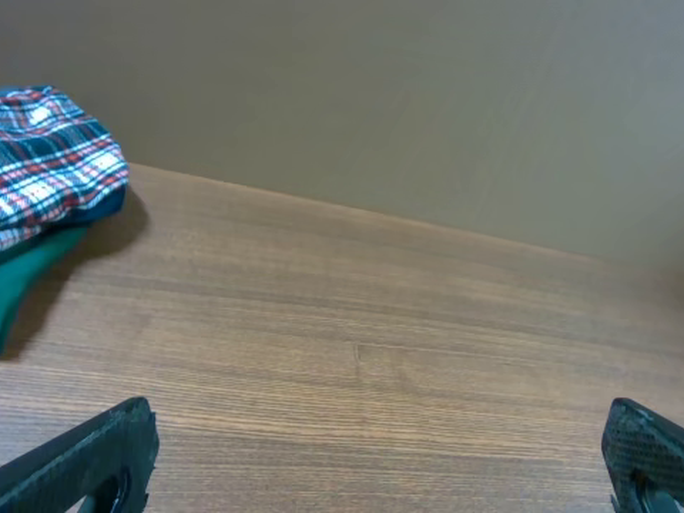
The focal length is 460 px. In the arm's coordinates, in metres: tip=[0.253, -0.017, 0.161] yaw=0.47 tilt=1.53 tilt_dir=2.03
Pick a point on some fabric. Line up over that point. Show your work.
Fabric: at (27, 164)
Spot straight below the gripper: below the picture
Offset right in the picture ≈ -0.259 m
Offset up in the picture ≈ 0.278 m
Picture right, in the arm's axes = (cos(yaw), sin(yaw)) = (cos(0.47), sin(0.47)) = (0.892, 0.453)
Picture up, in the arm's axes = (-sin(yaw), cos(yaw)) = (-0.453, 0.892)
Move = offset right × picture right + offset up × picture up = -0.259 × (0.892, 0.453) + 0.278 × (-0.453, 0.892) = (-0.357, 0.131) m
Goal = tip + move = (0.253, -0.017) + (-0.357, 0.131) = (-0.104, 0.114) m
Distance to move = √((-0.357)² + 0.131²) = 0.380 m
Lined up before the move (within 0.02 m)? 0.380 ≥ 0.02, so no
